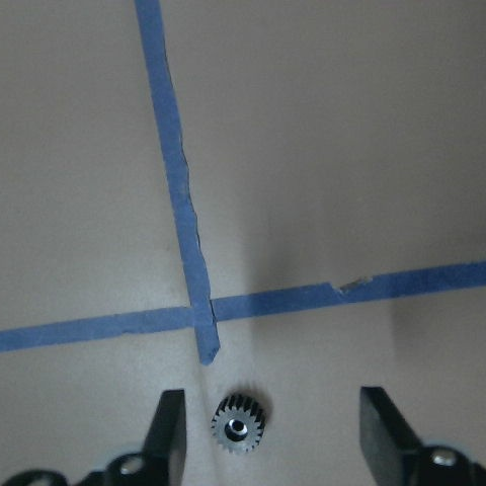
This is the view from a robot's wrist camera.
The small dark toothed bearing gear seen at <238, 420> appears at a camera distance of 200 mm.
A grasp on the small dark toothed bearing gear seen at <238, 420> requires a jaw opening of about 22 mm.
